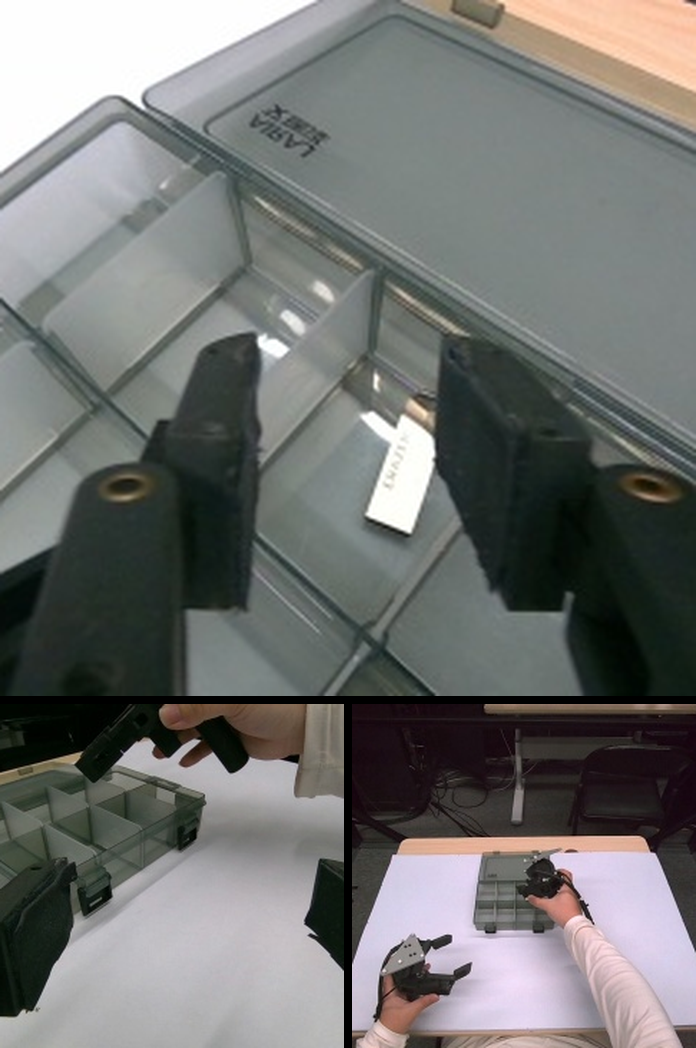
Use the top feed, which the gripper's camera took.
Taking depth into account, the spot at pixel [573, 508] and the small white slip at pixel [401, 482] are 8.8 cm apart.
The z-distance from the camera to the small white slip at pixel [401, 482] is 16.1 cm.
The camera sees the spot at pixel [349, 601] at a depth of 15.1 cm.
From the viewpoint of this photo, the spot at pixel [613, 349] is 17.5 cm away.
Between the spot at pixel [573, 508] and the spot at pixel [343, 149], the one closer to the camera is the spot at pixel [573, 508].
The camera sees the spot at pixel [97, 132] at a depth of 17.5 cm.
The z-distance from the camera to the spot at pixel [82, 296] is 14.3 cm.
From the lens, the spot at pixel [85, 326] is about 15.0 cm away.
